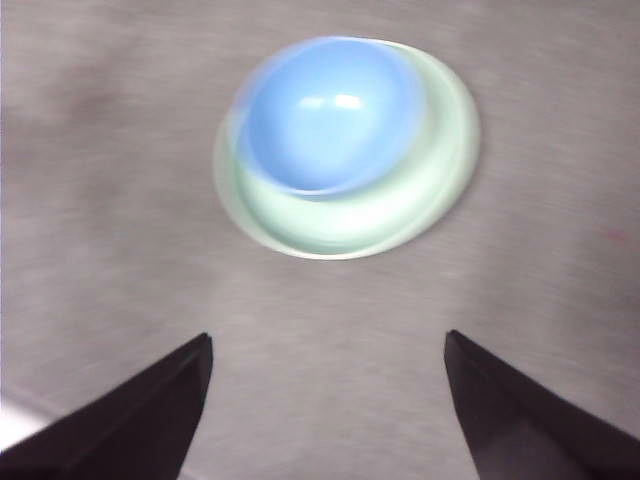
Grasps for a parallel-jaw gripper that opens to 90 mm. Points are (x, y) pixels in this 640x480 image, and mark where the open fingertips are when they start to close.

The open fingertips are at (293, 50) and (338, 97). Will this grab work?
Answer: Yes

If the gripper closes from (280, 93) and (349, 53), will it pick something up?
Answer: No

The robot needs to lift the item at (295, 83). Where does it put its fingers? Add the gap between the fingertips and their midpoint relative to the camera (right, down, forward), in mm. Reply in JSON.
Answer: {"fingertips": [[361, 104], [421, 67]], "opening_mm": 57, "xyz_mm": [51, -123, 364]}

